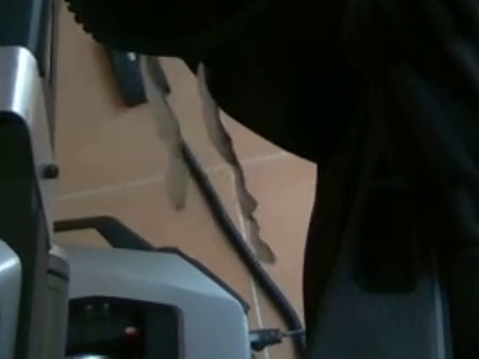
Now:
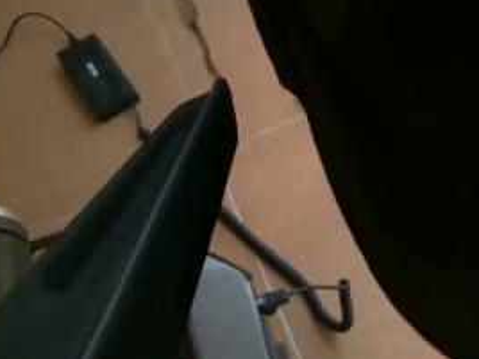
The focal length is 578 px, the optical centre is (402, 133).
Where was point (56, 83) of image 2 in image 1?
[91, 58]
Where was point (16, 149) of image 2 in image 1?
hidden
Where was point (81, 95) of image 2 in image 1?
[113, 77]
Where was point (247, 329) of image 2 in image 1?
out of view
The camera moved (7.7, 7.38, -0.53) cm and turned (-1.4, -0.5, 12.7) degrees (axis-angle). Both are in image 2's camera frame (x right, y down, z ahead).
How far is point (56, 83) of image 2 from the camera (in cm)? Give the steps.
Same point in image 1: (91, 58)
Lens distortion: small
Corrected for the turn = (91, 58) rotated by (1.4, 0.5, -12.7) degrees = (86, 114)
Parallax in y = 114 - 83 = 31 px
Pixels from centre = 114 - 133 = -19 px
Depth = (focal length × move down - pixels from centre × move ahead) / parallax = (578 × 7.38 - (-19) × (-0.53)) / 31 = (4265.64 - 10.07) / 31 = 4255.57 / 31 = 137.3 cm
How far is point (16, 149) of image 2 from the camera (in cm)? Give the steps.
Same point in image 1: hidden, so can't triangulate
Depth ≈ 127.3 cm
